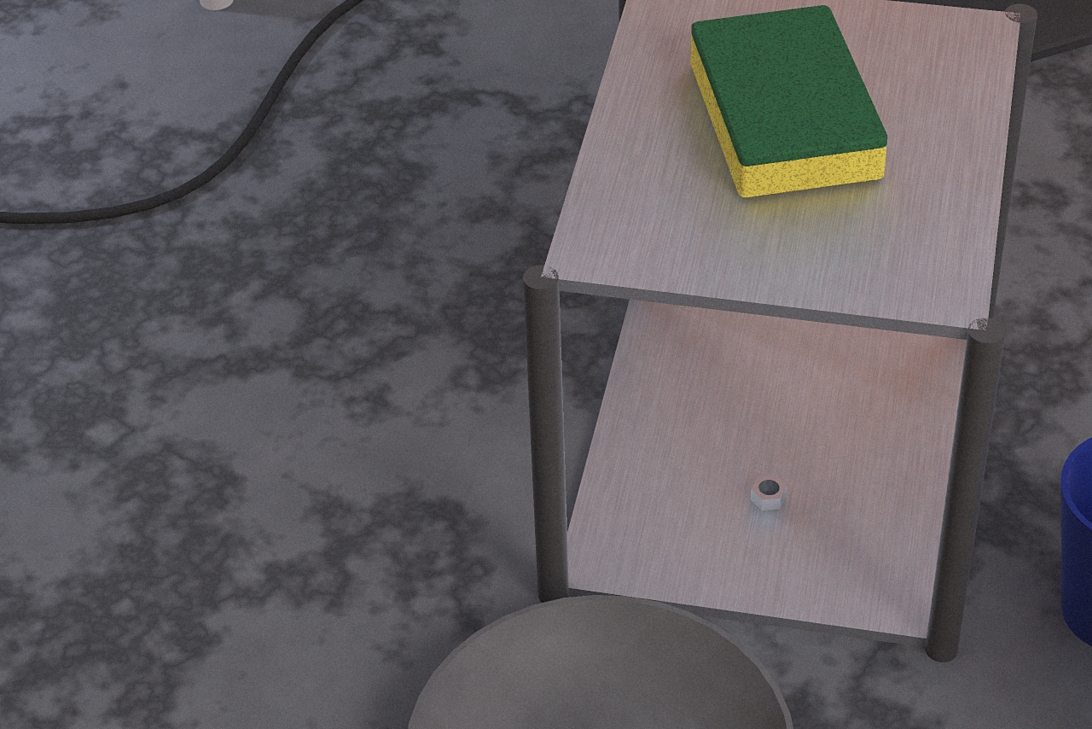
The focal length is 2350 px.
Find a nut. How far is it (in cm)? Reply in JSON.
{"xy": [770, 486], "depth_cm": 120.3}
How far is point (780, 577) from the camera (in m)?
1.164
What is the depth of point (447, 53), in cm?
148.9
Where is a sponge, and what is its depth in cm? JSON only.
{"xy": [787, 102], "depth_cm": 106.2}
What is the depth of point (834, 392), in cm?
125.5
